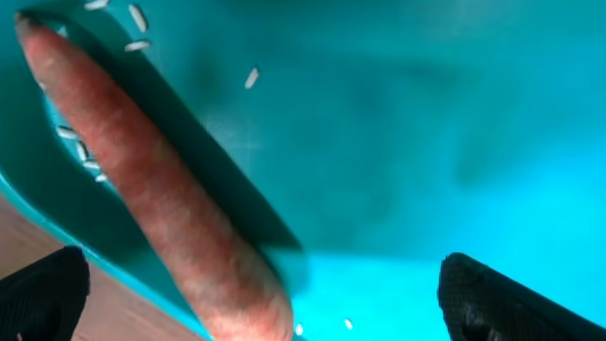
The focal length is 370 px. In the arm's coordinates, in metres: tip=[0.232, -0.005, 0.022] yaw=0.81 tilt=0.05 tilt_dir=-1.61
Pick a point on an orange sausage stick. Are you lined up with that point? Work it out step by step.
Orange sausage stick: pixel (162, 193)
Going straight down, the gripper lands at: (265, 198)
Offset right in the picture ≈ -0.027 m
Offset up in the picture ≈ 0.015 m
Picture right, in the arm's axes = (cos(yaw), sin(yaw)) = (cos(0.81), sin(0.81)) = (0.689, 0.724)
Picture up, in the arm's axes = (-sin(yaw), cos(yaw)) = (-0.724, 0.689)
Move = offset right · picture right + offset up · picture up = -0.027 · (0.689, 0.724) + 0.015 · (-0.724, 0.689) = (-0.029, -0.009) m
New position = tip + move = (0.232, -0.005) + (-0.029, -0.009) = (0.203, -0.014) m
Length of the move = √((-0.029)² + (-0.009)²) = 0.030 m
Lined up (within 0.02 m)? 0.030 ≥ 0.02, so no
